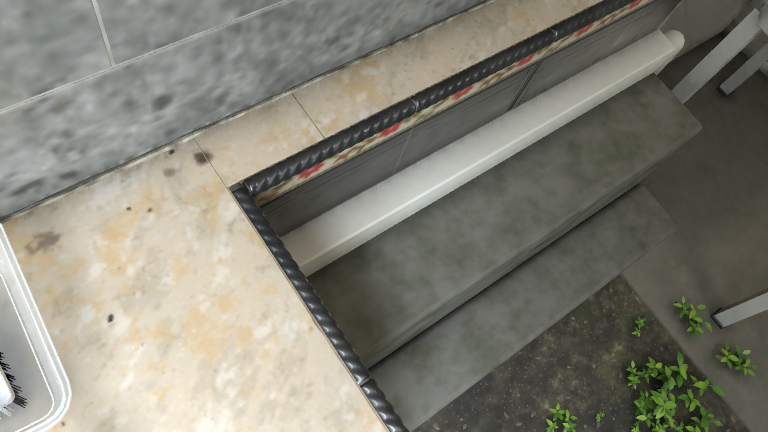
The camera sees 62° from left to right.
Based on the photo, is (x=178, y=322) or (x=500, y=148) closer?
(x=178, y=322)

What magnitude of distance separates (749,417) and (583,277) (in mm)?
560

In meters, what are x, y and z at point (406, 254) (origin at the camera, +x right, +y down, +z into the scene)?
(0.029, 0.050, 0.821)

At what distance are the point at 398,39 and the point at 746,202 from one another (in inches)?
48.47

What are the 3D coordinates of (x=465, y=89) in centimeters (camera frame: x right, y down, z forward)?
(9.0, -14.0, 70.4)

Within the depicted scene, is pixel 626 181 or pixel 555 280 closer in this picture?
pixel 626 181

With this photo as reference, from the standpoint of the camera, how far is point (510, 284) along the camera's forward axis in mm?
1038

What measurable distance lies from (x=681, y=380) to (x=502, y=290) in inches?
19.87

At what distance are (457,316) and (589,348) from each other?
43.6cm

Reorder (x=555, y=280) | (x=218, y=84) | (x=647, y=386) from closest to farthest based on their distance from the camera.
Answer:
(x=218, y=84), (x=555, y=280), (x=647, y=386)

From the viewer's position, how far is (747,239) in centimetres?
148.2

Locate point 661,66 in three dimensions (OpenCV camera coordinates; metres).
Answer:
(0.465, -0.251, 1.064)

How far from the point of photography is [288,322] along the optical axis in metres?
0.52

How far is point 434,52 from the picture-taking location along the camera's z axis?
26.19 inches

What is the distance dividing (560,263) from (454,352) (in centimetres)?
25.1

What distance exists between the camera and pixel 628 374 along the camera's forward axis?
1.28m

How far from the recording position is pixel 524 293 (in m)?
1.04

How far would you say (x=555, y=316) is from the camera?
3.380 feet

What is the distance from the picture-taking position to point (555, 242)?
1.09m

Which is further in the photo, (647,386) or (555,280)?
(647,386)

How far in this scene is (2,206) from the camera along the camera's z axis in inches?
19.40

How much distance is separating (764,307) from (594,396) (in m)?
0.38

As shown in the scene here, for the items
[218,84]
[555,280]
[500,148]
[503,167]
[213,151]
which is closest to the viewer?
[218,84]
